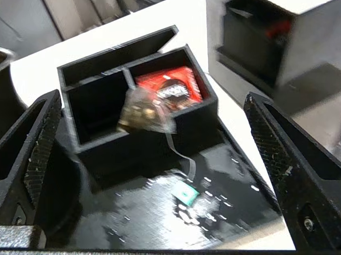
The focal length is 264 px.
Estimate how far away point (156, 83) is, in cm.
32.0
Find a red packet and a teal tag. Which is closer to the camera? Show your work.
Red packet: pixel (174, 85), depth ~ 31.7 cm
Teal tag: pixel (185, 194), depth ~ 27.4 cm
Comparison: 27.4 < 31.7
Answer: teal tag
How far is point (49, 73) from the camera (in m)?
0.474
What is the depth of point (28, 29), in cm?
147.2
